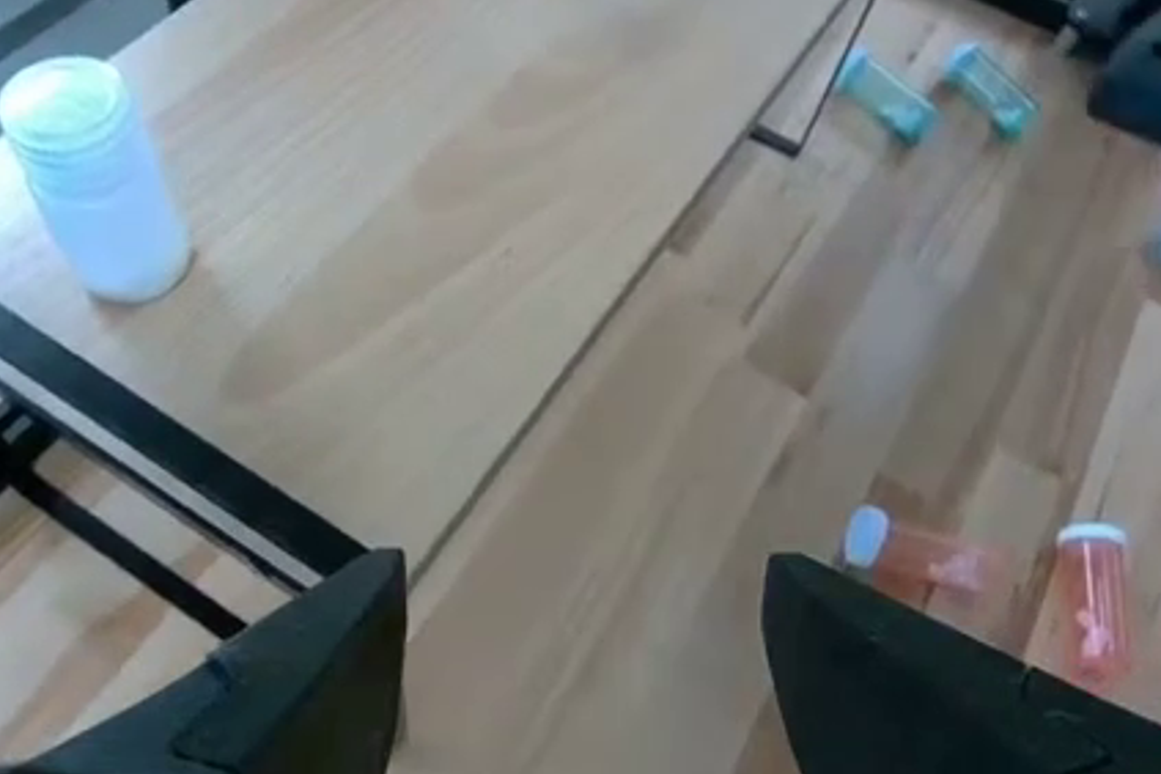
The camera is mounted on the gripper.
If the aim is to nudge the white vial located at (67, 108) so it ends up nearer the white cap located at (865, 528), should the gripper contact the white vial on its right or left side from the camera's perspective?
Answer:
Left
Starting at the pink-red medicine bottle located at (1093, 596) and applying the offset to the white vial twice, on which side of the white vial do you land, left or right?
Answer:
Left
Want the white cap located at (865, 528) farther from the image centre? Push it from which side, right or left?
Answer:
Left
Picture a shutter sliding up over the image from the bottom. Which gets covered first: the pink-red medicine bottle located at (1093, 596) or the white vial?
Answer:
The pink-red medicine bottle
